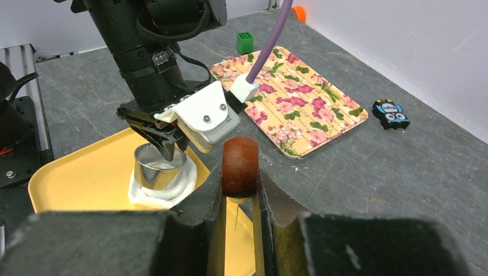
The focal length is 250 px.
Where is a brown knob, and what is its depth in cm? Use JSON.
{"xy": [241, 149], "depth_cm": 10.3}
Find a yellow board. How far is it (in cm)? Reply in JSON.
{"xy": [80, 183], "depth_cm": 36.8}
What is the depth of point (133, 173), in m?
0.375
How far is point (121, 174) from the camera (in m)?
0.382
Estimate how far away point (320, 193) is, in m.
0.388
